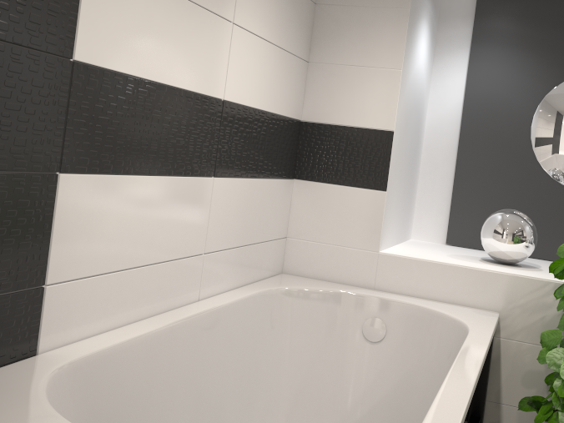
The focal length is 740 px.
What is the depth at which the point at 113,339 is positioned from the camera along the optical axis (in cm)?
208

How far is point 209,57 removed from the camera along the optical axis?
2497 mm

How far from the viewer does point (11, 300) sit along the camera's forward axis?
5.72ft

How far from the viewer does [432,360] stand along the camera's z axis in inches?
120

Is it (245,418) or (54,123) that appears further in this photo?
(245,418)

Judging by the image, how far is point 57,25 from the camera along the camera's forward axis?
5.68ft

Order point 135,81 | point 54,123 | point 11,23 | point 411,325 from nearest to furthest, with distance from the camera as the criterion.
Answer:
point 11,23 < point 54,123 < point 135,81 < point 411,325

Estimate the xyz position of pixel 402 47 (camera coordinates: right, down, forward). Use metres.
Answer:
(0.55, -0.75, 3.32)

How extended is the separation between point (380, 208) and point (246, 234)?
0.69 metres

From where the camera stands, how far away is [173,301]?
2518mm

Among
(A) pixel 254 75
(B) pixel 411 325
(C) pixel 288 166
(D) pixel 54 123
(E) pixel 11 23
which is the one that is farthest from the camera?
(C) pixel 288 166

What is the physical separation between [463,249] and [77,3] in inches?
108

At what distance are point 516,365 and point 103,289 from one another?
6.29 feet

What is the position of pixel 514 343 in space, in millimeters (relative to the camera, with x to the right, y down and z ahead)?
(1000, 565, 3202)

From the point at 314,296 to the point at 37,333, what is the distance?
1580mm

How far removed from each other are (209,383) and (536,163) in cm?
224

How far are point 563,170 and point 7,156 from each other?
304cm

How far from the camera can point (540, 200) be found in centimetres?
392

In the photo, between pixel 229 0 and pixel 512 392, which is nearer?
pixel 229 0

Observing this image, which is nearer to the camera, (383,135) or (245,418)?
(245,418)

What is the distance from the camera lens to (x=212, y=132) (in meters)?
2.60

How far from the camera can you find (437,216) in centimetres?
413

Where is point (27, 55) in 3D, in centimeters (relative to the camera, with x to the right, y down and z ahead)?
(-57, -35, 165)
